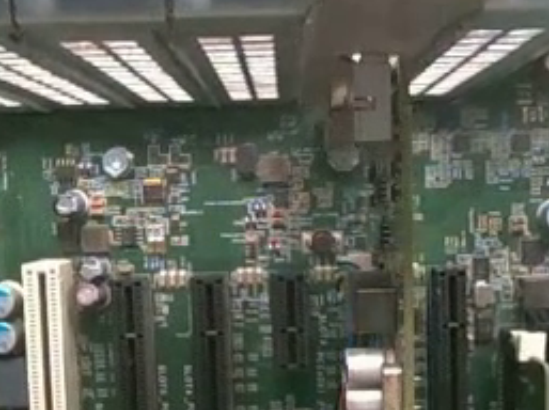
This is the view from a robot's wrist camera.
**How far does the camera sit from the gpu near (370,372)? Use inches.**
Around 6.0 inches.

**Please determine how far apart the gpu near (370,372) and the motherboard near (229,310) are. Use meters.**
Just about 0.070 meters.

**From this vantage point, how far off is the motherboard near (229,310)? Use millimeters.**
About 216 millimeters.

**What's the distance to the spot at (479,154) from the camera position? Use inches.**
Somewhere near 8.6 inches.

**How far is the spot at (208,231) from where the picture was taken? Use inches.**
Maybe 8.7 inches.

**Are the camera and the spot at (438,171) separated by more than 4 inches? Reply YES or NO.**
YES.

